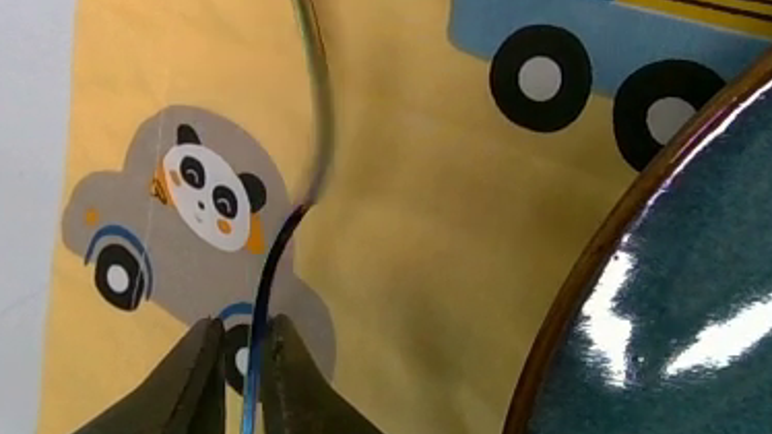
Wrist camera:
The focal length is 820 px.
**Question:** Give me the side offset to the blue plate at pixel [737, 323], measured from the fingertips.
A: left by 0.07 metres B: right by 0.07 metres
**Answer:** B

